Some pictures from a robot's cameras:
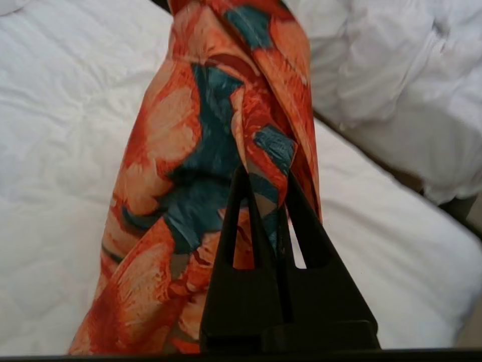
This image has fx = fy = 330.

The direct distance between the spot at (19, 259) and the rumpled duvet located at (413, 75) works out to 41 inches.
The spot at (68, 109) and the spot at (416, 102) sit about 37 inches from each other.
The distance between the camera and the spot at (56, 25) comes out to 29 inches.
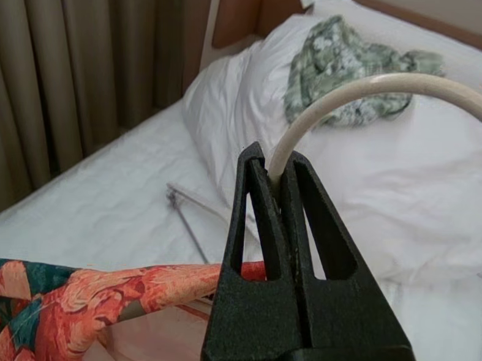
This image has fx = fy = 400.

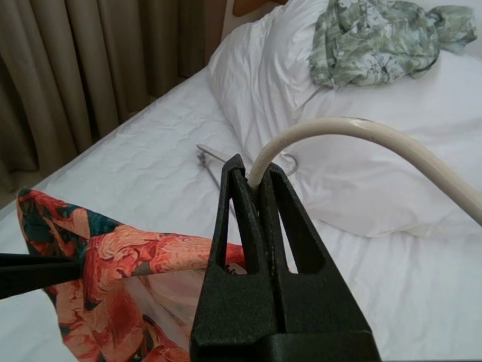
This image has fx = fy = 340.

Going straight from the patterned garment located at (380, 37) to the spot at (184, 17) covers 50 inches.
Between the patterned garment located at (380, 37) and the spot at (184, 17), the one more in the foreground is the patterned garment located at (380, 37).
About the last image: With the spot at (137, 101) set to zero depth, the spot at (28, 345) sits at -46 inches.
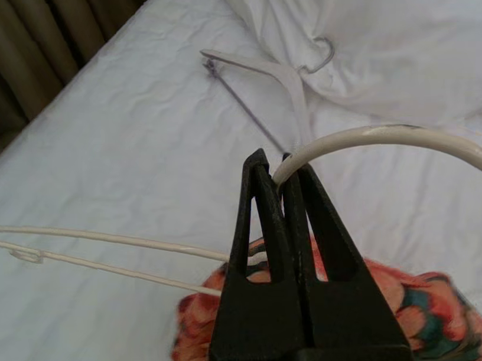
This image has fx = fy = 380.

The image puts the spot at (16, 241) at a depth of 28 inches.
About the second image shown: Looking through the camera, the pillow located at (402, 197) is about 38 inches away.
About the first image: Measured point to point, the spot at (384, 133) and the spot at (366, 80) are 8 inches apart.
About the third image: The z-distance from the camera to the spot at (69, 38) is 54 inches.
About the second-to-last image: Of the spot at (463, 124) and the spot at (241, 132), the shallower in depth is the spot at (463, 124).
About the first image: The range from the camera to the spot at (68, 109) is 22 inches.
